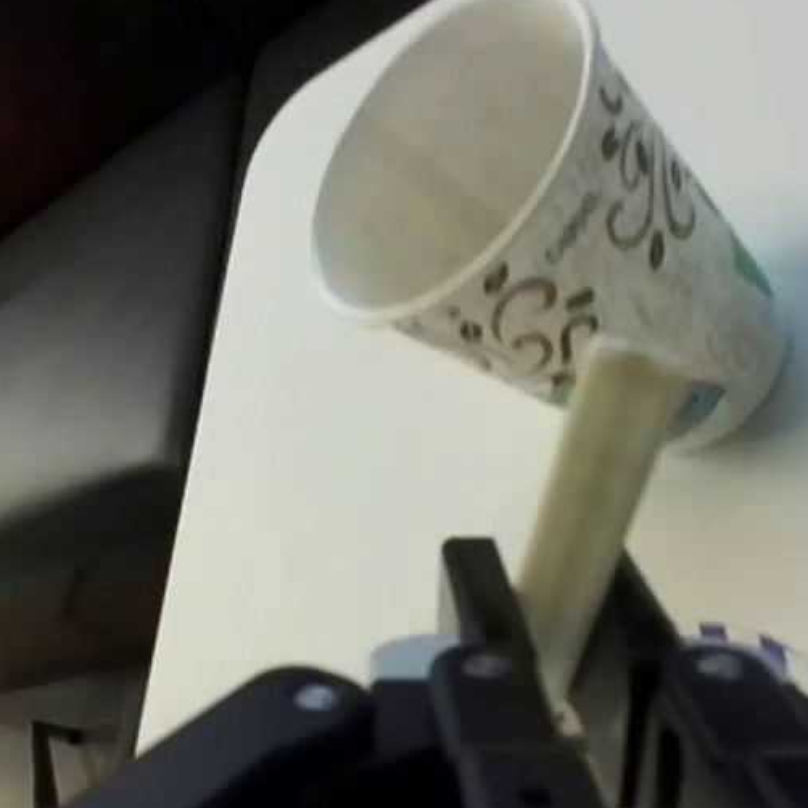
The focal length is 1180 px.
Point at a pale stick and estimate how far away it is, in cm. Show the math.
Location: (604, 475)
Opposite edges: (538, 510), (624, 543)
Size in the image = sqrt((624 - 538)**2 + (543 - 510)**2) = 92 px
Physical size ~ 1.1 cm
Depth = focal length * physical size / size in the image = 1180 * 1.1 / 92 = 14.1 cm
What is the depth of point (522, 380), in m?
0.299
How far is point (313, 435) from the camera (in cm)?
47.3
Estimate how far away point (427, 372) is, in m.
0.435
